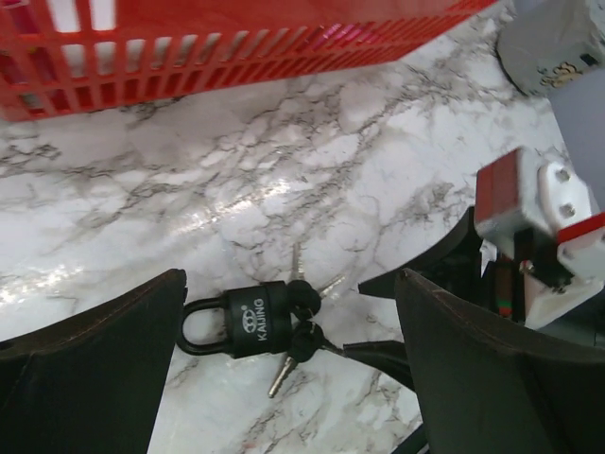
In this photo, of the surface at (478, 201) and the surface at (185, 432), the more distant one is the surface at (185, 432).
The surface at (555, 277) and the surface at (380, 120) sit about 29.5cm from each other.
The surface at (190, 341) has a depth from the camera of 28.2cm.
Of the surface at (380, 120) and the surface at (456, 68), the one in front from the camera's view is the surface at (380, 120).
The distance from the camera to the surface at (121, 305) comes out to 10.4cm.
From the viewpoint of this photo, the surface at (555, 277) is 15.1cm away.
